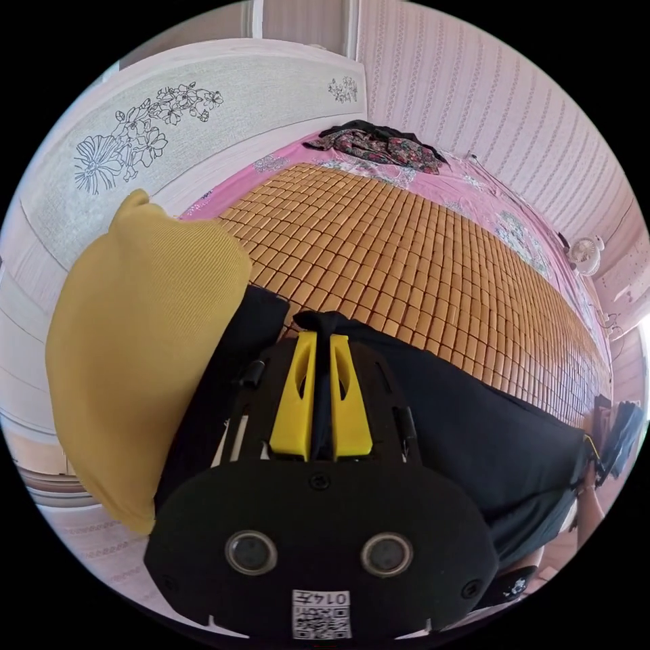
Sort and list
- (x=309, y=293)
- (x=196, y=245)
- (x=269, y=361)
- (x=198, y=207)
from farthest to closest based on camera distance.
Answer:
(x=198, y=207) → (x=309, y=293) → (x=269, y=361) → (x=196, y=245)

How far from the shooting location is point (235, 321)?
0.121 meters

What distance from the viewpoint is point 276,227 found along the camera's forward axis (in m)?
0.299

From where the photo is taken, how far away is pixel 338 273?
0.265 meters

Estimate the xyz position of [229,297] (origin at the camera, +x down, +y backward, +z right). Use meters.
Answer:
(-0.017, -0.089, -0.050)

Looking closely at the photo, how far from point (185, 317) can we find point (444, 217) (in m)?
0.512

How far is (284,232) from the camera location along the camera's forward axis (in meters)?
0.295

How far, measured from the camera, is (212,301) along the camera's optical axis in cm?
8.1

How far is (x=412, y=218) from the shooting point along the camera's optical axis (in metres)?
0.332

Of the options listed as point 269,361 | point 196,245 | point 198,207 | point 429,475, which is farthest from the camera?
point 198,207

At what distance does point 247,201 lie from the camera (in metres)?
0.334

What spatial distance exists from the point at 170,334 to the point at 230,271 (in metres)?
0.041

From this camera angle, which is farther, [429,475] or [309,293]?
[309,293]

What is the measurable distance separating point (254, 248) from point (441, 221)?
0.395m

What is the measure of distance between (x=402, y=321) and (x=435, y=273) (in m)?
0.118

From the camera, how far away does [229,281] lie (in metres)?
0.086

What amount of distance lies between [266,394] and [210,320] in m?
0.045

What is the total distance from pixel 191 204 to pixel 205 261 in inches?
18.29

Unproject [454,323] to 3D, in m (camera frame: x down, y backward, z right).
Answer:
(-0.011, -0.240, 0.186)

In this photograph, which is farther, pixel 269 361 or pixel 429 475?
pixel 269 361

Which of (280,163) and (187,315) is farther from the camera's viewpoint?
(280,163)

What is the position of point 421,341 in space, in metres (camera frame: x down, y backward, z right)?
(0.013, -0.231, 0.123)

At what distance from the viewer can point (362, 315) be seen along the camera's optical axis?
0.241 m
